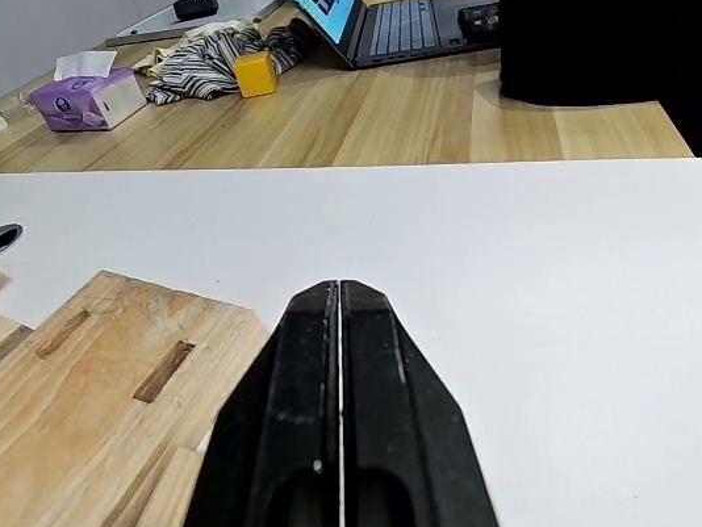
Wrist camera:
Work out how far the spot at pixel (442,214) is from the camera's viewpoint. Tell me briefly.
From the viewpoint of this photo, the spot at pixel (442,214) is 0.318 metres away.

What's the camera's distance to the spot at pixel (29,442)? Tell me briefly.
The camera is separated from the spot at pixel (29,442) by 0.184 metres.

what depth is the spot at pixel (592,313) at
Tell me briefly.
From where the picture was taken, the spot at pixel (592,313) is about 0.232 metres away.

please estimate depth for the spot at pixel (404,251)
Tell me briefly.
The spot at pixel (404,251) has a depth from the camera of 0.293 metres.

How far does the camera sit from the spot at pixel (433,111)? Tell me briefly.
In camera coordinates, the spot at pixel (433,111) has a depth of 0.459 metres.

